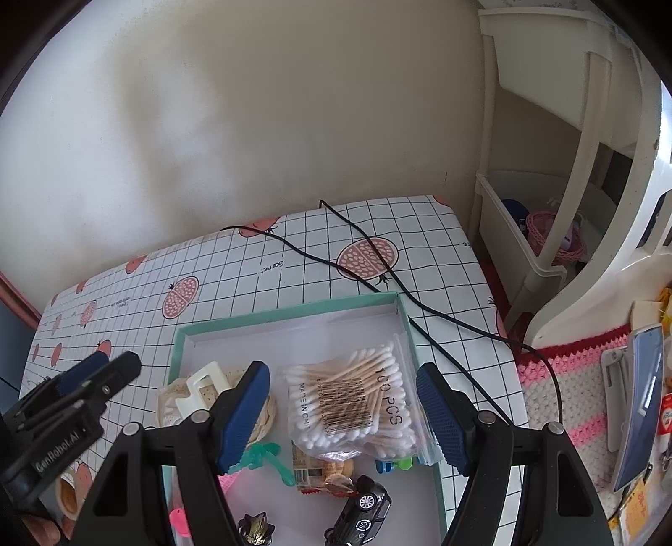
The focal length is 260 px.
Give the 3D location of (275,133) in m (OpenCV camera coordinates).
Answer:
(-0.095, -0.237, 0.314)

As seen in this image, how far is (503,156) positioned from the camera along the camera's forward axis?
11.67 inches

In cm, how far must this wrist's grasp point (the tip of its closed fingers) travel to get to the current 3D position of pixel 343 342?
9.8

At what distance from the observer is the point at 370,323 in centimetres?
23.2

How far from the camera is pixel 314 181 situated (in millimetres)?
383

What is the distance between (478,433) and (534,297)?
0.265 m

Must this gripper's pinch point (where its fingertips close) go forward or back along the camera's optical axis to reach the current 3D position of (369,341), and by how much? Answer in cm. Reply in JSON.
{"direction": "forward", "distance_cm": 9.4}

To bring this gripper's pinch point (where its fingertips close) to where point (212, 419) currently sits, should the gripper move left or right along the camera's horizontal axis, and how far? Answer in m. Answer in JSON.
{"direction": "left", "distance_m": 0.043}

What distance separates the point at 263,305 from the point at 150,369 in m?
0.174

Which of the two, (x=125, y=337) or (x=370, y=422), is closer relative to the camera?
(x=370, y=422)

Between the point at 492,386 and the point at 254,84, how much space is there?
0.440 meters

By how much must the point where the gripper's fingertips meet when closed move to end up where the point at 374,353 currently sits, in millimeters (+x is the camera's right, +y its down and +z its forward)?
(20, -1, 28)

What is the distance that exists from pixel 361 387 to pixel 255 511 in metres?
0.149

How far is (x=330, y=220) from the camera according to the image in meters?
0.333

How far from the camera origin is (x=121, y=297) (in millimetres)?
343

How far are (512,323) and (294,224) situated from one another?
33.9 cm

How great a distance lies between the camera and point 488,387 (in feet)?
0.594

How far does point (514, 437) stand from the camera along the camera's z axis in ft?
0.205

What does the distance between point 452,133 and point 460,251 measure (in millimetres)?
200

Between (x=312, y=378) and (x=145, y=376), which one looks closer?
(x=312, y=378)

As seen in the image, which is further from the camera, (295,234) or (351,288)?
(295,234)

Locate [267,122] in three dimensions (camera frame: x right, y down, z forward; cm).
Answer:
(-10.4, -24.9, 29.8)

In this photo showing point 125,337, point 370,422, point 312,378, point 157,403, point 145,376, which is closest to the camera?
point 370,422

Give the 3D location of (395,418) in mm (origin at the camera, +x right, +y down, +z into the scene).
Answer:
(29, 66, 126)

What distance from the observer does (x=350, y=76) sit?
24.6 centimetres

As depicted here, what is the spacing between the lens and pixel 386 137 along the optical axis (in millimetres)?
321

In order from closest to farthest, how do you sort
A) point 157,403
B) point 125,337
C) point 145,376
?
point 157,403
point 145,376
point 125,337
